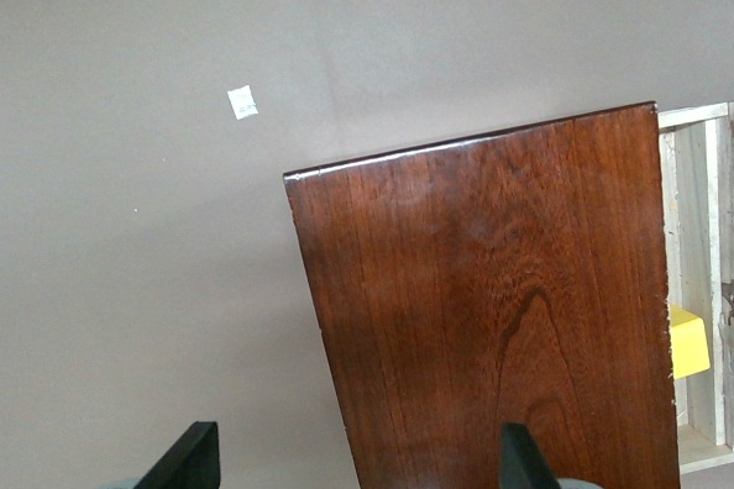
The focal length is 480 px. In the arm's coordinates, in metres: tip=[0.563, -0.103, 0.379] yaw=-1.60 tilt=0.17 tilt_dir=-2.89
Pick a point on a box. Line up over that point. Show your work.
Box: pixel (497, 322)
Going straight down, the gripper lands at: (363, 281)
Gap right in the image: about 0.096 m
Gap up in the image: about -0.035 m
Image right, in the arm's axes = (cos(yaw), sin(yaw)) = (cos(-1.60), sin(-1.60)) = (-0.029, -1.000)
Image up, in the arm's axes = (-sin(yaw), cos(yaw)) = (1.000, -0.029)
Move = gap right * image right + gap up * image up = 0.096 * (-0.029, -1.000) + (-0.035) * (1.000, -0.029) = (-0.038, -0.095) m
Goal = tip + move = (0.563, -0.103) + (-0.038, -0.095) = (0.525, -0.198) m
Distance to move = sqrt((-0.038)^2 + (-0.095)^2) = 0.102 m
Lined up to begin with (within 0.02 m)? 0.102 >= 0.02, so no
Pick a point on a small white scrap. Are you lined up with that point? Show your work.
Small white scrap: pixel (242, 103)
Going straight down, the gripper lands at: (363, 281)
Gap right in the image: about -0.124 m
Gap up in the image: about 0.133 m
Image right, in the arm's axes = (cos(yaw), sin(yaw)) = (cos(-1.60), sin(-1.60)) = (-0.029, -1.000)
Image up, in the arm's axes = (-sin(yaw), cos(yaw)) = (1.000, -0.029)
Move = gap right * image right + gap up * image up = -0.124 * (-0.029, -1.000) + 0.133 * (1.000, -0.029) = (0.137, 0.120) m
Goal = tip + move = (0.563, -0.103) + (0.137, 0.120) = (0.700, 0.017) m
Distance to move = sqrt(0.137^2 + 0.120^2) = 0.182 m
Lined up (within 0.02 m)? 0.182 >= 0.02, so no
